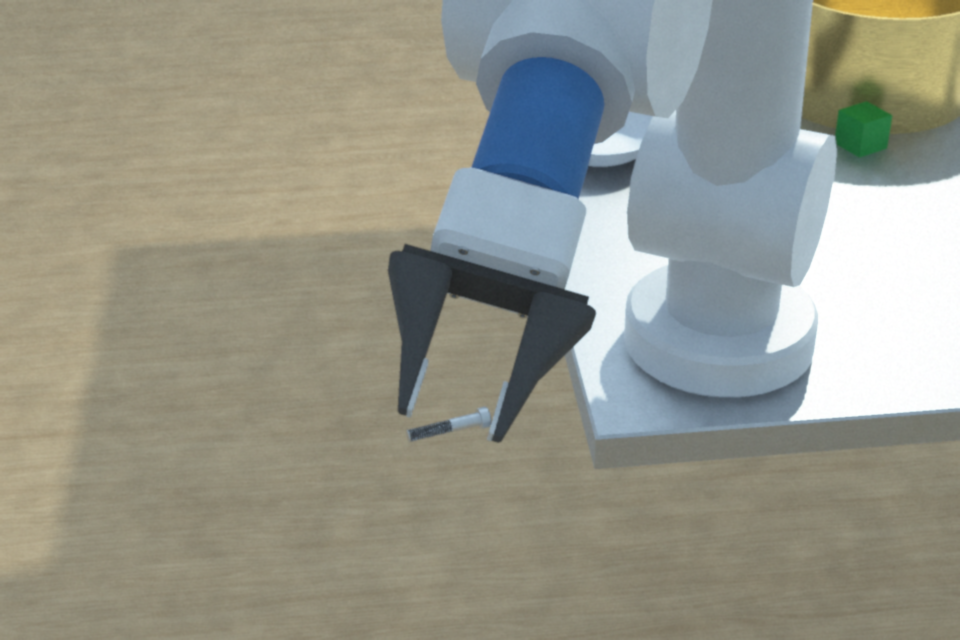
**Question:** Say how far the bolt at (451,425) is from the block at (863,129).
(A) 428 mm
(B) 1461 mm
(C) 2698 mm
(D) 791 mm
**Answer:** (D) 791 mm

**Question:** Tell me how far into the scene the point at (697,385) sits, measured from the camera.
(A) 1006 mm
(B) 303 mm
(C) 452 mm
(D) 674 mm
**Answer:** (A) 1006 mm

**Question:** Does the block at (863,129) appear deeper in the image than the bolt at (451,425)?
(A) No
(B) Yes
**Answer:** (B) Yes

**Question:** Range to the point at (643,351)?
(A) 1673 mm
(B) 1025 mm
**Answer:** (B) 1025 mm

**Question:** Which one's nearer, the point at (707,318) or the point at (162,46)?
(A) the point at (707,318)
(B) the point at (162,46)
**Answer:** (A) the point at (707,318)

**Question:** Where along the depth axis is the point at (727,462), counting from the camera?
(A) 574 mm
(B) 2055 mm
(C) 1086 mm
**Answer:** (B) 2055 mm

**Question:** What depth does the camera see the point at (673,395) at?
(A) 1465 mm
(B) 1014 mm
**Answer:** (B) 1014 mm

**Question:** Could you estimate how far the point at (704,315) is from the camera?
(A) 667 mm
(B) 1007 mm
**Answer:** (B) 1007 mm

